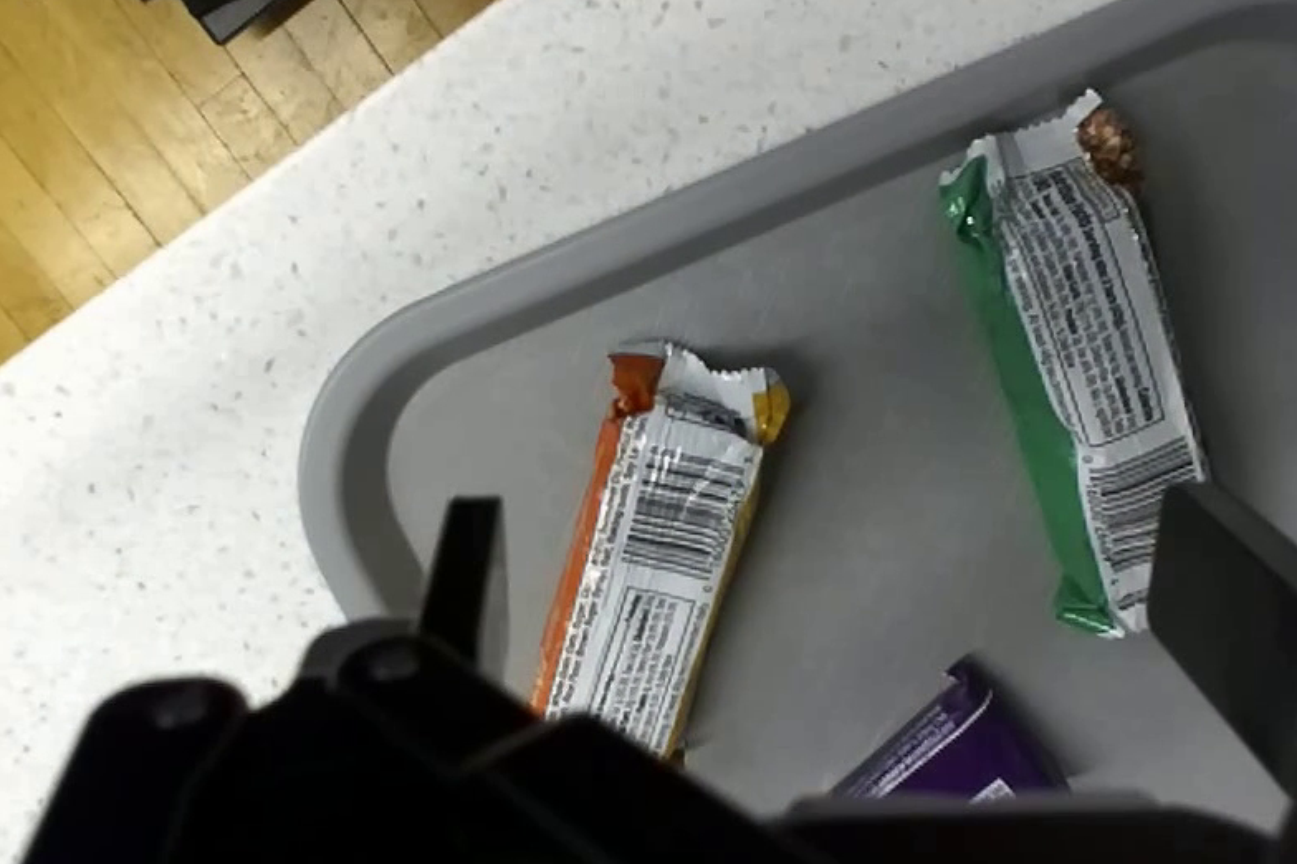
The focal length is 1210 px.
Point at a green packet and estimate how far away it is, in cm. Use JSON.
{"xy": [1051, 252], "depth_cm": 28.1}
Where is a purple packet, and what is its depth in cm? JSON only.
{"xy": [963, 752], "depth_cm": 32.8}
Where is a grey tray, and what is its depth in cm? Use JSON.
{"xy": [1287, 65], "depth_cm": 28.7}
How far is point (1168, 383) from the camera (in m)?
0.29
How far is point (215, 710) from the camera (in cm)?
10.5
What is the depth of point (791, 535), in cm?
32.9
